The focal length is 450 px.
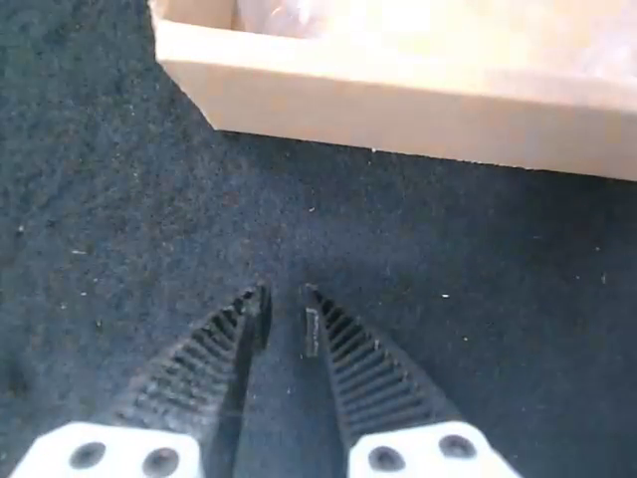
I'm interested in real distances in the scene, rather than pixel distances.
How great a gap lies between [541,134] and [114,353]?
0.445ft

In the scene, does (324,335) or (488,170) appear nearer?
(324,335)

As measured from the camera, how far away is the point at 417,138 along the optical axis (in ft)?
0.41

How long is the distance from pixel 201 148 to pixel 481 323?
0.336ft

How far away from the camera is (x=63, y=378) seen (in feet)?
0.46

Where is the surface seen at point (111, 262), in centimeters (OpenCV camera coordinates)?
(-6.3, 0.9, 14.3)

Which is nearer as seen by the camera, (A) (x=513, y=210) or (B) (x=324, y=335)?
(B) (x=324, y=335)

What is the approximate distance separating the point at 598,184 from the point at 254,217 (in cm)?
10.6

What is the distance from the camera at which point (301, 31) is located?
142mm

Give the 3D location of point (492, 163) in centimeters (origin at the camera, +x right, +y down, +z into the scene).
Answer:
(5.5, -2.2, 14.0)

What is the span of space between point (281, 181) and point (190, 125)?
34 millimetres

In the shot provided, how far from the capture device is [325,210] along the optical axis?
5.58 inches

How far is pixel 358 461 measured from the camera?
0.07 meters

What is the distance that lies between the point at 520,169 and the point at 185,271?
0.357 ft

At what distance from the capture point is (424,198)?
5.54 inches

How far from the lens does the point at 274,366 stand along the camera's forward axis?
5.46 inches

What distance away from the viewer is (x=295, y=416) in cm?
13.8

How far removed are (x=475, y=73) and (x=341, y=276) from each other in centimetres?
7.1

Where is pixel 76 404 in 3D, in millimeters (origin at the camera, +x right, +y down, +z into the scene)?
(-73, 53, 140)

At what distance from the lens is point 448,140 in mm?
125

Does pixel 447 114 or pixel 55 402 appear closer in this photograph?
pixel 447 114
